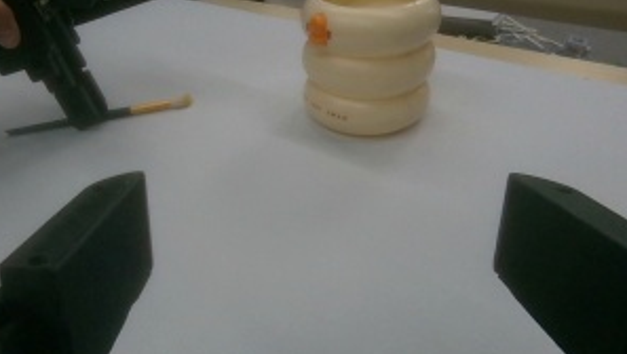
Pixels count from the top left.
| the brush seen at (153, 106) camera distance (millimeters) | 408 |
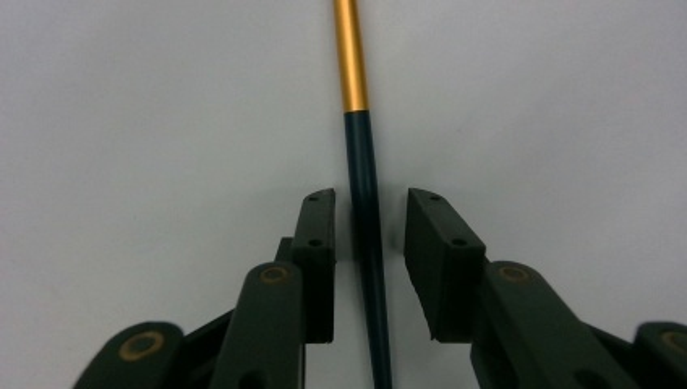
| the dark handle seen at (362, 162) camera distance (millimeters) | 110 |
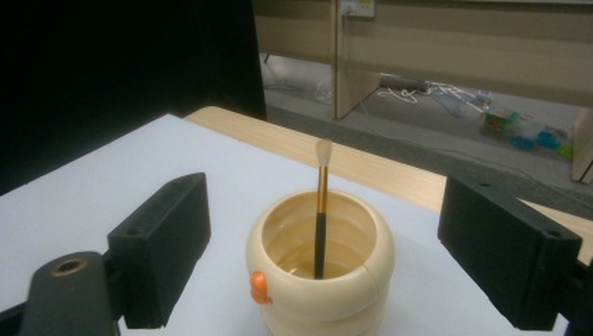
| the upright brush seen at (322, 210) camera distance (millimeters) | 233 |
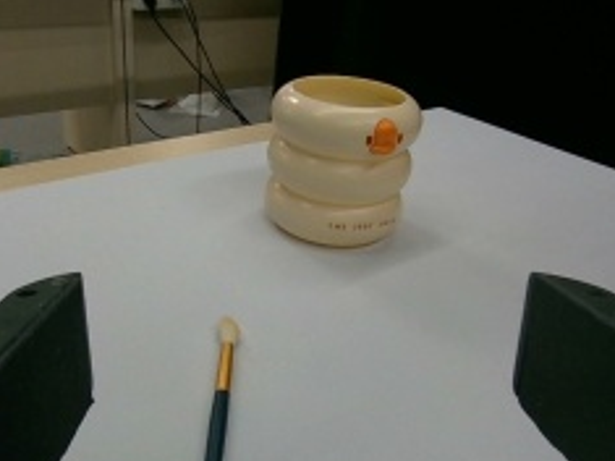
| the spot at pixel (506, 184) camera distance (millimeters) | 552 |
